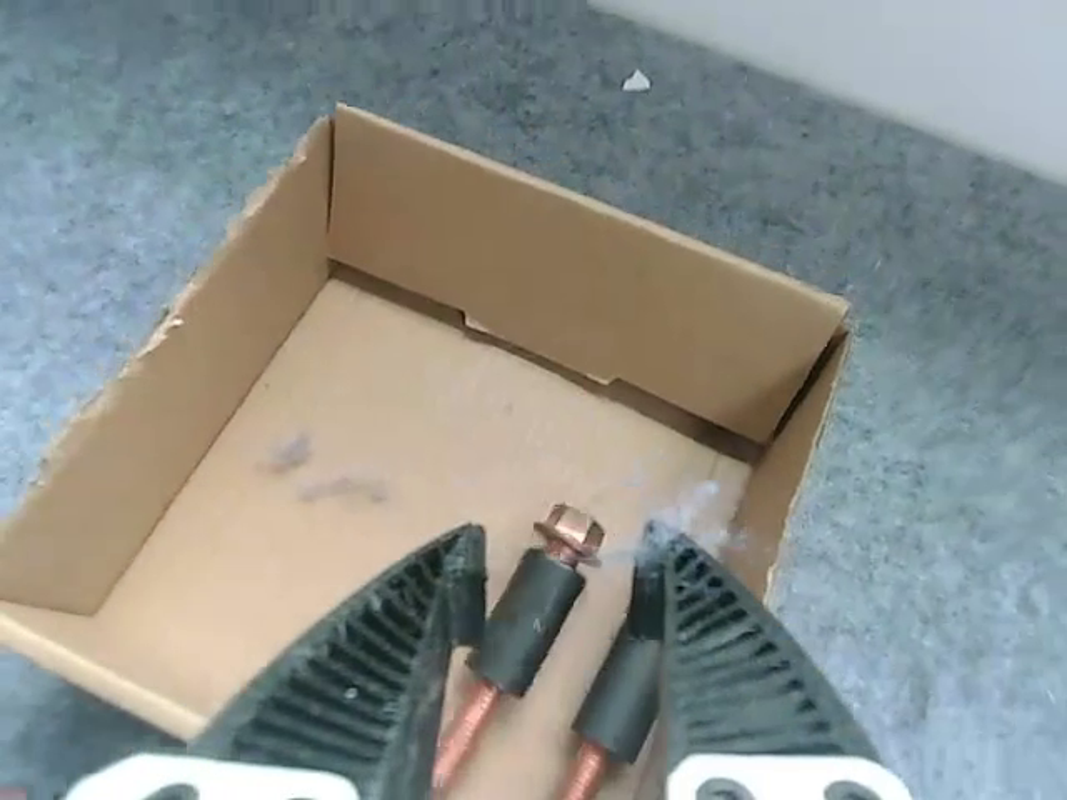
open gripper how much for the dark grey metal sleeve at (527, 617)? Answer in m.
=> About 0.016m.
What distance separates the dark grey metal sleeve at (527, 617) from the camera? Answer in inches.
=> About 7.2in.
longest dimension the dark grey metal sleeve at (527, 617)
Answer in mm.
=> About 33mm.
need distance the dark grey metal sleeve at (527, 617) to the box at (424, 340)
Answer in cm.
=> About 9.5cm.
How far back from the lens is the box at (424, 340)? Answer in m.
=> About 0.237m.
